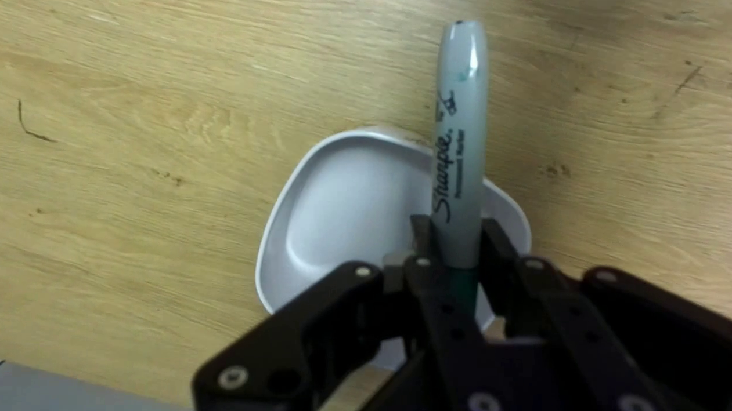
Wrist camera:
(1) the depth at the bowl located at (353, 193), in centimeters? Answer in a sentence.
Solution: From the viewpoint of this photo, the bowl located at (353, 193) is 35.1 cm away.
(2) Identify the one closer to the camera: the surface at (523, 82) or the pen located at (462, 141). Answer in a sentence.
Solution: From the camera's viewpoint, the closer of the surface at (523, 82) and the pen located at (462, 141) is the pen located at (462, 141).
(3) Estimate depth: the surface at (53, 126). Report lengths in centimeters. Answer in a sentence.
Solution: The surface at (53, 126) appears at a camera distance of 34.6 cm.
